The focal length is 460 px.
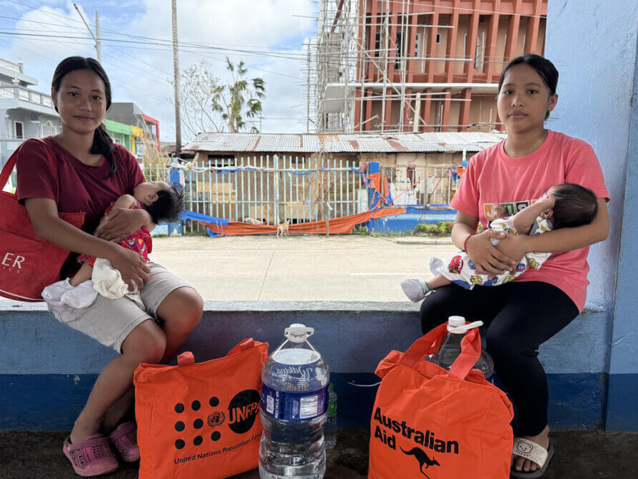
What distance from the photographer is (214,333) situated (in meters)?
2.12

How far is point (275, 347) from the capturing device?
2.13 metres

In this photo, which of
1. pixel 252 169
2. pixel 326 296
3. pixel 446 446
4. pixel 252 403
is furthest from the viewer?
pixel 252 169

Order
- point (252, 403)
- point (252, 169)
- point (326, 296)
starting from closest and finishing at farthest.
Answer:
point (252, 403), point (326, 296), point (252, 169)

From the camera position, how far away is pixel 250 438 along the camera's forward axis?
1.86 meters

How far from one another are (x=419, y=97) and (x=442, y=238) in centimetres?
989

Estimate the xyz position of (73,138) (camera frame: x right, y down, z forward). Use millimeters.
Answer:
(-1053, -432, 1958)

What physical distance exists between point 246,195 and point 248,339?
11.5m

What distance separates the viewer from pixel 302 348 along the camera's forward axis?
2.02 m

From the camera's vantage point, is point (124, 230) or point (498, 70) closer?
point (124, 230)

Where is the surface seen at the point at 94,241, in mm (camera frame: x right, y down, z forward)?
(-874, 8, 1778)

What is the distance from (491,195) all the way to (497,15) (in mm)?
21657

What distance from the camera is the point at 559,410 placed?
86.6 inches

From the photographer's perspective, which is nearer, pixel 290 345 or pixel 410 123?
pixel 290 345

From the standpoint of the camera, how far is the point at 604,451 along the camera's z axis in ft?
6.77

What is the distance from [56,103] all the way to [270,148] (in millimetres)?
13028

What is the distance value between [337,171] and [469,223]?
11.3 m

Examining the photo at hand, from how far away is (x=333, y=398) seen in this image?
6.99 feet

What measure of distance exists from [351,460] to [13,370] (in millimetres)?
1567

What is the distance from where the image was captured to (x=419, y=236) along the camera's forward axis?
12500 mm

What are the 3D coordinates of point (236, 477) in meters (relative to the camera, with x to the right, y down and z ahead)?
(-0.33, 0.95, 1.84)

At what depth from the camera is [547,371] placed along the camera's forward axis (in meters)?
2.17

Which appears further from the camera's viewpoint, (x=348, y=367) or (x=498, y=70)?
(x=498, y=70)
